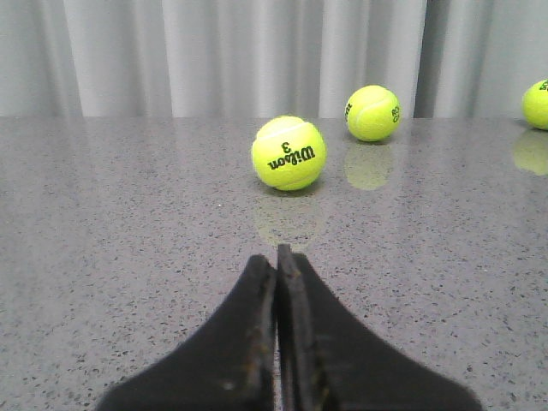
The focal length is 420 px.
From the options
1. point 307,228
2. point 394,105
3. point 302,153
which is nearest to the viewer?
point 307,228

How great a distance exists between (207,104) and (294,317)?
1.969ft

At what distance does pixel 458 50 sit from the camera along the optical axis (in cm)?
59.8

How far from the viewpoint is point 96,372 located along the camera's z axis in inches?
7.79

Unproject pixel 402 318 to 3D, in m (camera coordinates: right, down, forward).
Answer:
(0.069, 0.070, 0.229)

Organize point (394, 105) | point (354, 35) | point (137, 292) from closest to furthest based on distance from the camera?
point (137, 292) → point (394, 105) → point (354, 35)

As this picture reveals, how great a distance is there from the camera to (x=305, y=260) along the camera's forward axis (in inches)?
4.30

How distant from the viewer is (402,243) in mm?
302

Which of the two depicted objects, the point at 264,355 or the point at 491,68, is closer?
the point at 264,355

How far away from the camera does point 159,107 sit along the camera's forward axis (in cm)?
66.2

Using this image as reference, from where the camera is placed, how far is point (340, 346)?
68 millimetres

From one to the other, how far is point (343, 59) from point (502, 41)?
0.228 metres

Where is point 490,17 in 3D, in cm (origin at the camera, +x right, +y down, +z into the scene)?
(30.6, -24.2, 60.5)

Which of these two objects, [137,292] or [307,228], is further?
[307,228]

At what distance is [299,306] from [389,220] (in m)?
0.267

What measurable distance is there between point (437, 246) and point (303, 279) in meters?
0.230

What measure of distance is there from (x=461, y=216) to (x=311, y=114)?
14.01 inches

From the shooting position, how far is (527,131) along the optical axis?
0.568 metres

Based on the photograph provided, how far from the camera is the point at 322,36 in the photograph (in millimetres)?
597

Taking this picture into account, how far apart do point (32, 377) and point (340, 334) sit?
7.23 inches

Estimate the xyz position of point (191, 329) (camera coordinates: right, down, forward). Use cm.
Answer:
(-4.4, 7.4, 22.2)

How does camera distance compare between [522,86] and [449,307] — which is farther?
[522,86]

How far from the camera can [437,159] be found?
1.533ft
